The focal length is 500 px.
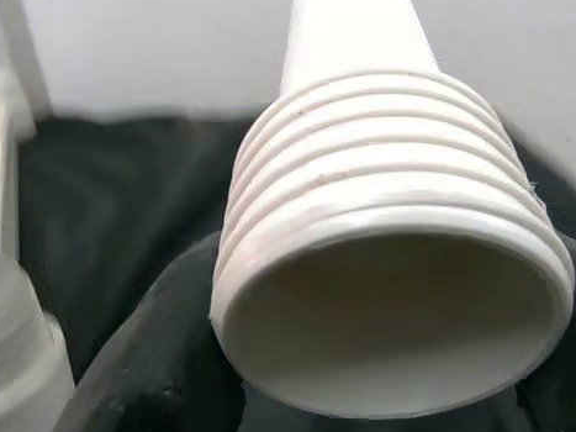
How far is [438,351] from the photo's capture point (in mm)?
71

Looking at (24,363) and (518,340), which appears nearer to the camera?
(518,340)

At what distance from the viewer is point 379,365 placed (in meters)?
0.073

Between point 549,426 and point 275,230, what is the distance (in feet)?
0.150

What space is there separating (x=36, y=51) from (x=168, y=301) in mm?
545

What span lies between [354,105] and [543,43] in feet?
1.479

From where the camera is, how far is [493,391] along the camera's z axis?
2.63 inches

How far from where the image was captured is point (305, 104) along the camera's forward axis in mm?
64

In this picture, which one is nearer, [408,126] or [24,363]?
[408,126]

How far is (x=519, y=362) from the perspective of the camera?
65mm

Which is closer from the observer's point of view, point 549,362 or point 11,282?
point 549,362

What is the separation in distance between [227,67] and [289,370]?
46.0cm

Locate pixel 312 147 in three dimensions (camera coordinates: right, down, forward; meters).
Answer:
(0.003, -0.008, 0.059)

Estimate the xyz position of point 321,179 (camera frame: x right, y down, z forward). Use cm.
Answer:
(0.4, -0.4, 5.6)

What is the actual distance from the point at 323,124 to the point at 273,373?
0.035 meters

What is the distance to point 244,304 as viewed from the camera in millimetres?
67

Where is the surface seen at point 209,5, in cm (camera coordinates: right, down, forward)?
(-7.5, -20.1, 47.6)

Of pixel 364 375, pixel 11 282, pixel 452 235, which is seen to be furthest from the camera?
pixel 11 282

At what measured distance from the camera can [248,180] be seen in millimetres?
66

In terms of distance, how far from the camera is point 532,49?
43.1 cm

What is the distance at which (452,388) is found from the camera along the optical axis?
0.069 metres

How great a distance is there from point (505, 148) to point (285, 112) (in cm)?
2.9

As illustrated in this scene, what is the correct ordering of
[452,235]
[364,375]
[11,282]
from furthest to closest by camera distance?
1. [11,282]
2. [364,375]
3. [452,235]
